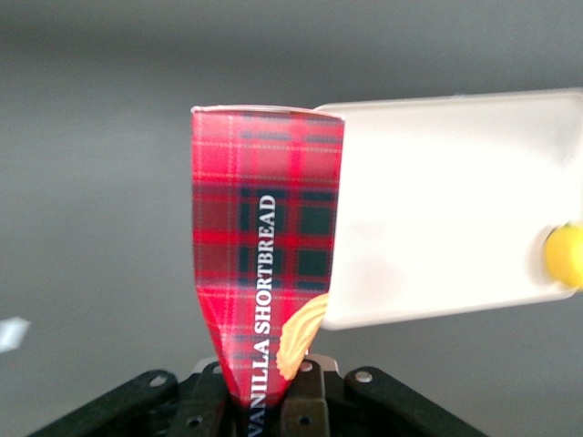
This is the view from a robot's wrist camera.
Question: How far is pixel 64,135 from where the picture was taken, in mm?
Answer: Approximately 377 millimetres.

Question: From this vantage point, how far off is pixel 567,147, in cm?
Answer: Approximately 44.9 centimetres.

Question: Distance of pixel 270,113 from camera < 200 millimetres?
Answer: Yep.

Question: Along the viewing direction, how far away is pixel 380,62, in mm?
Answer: Approximately 407 millimetres.

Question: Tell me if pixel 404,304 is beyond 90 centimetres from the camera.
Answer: Nope.

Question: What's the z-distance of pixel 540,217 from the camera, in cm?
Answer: Approximately 46.0 centimetres.

